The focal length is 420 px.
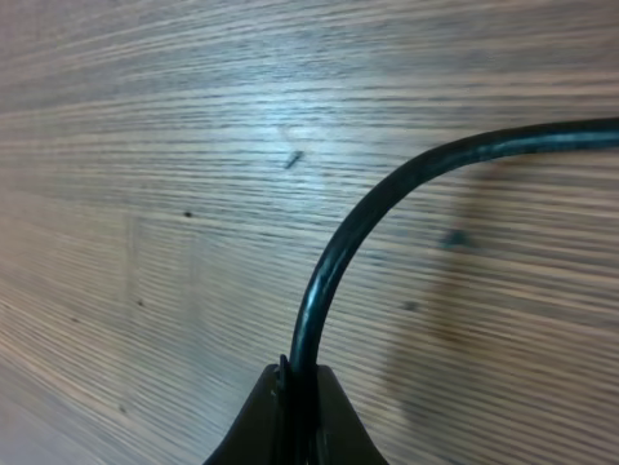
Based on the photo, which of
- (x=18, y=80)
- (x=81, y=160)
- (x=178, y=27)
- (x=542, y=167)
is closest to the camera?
(x=542, y=167)

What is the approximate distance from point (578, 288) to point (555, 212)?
0.67 inches

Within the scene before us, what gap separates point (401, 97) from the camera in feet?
0.348

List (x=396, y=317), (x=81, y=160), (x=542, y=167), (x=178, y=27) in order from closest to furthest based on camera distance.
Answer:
(x=542, y=167) → (x=396, y=317) → (x=178, y=27) → (x=81, y=160)

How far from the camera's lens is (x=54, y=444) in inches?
8.30

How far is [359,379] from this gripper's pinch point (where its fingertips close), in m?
0.030

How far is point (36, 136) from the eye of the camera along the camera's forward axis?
195 mm

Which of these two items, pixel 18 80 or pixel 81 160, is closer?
pixel 81 160

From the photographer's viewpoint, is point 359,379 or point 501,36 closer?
point 501,36

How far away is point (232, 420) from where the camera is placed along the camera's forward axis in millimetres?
146

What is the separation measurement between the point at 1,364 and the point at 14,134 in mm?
132

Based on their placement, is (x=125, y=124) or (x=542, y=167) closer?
(x=542, y=167)

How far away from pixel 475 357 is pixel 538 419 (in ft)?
0.061

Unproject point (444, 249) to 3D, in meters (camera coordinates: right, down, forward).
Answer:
(0.033, 0.004, 0.104)

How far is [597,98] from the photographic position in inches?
3.38

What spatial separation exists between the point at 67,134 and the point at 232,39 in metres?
0.099

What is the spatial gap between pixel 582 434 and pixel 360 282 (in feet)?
0.198

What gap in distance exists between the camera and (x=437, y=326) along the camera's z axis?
0.107 metres

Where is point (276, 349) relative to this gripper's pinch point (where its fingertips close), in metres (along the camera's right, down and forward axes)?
(-0.008, 0.002, 0.038)

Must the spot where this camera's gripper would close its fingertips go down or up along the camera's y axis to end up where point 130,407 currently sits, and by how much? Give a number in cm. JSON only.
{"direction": "down", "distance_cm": 4.0}

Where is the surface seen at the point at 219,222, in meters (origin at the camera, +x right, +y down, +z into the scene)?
(-0.030, -0.003, 0.141)

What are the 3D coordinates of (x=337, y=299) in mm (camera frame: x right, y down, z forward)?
(8, 19, 120)

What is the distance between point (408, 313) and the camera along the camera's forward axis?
0.110 meters

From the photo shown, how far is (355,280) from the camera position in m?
0.117

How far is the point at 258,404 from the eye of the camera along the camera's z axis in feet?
0.235

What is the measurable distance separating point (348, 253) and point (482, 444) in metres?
0.061

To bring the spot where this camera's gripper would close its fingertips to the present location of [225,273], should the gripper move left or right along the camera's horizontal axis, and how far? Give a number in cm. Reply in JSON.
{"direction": "left", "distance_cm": 2.6}
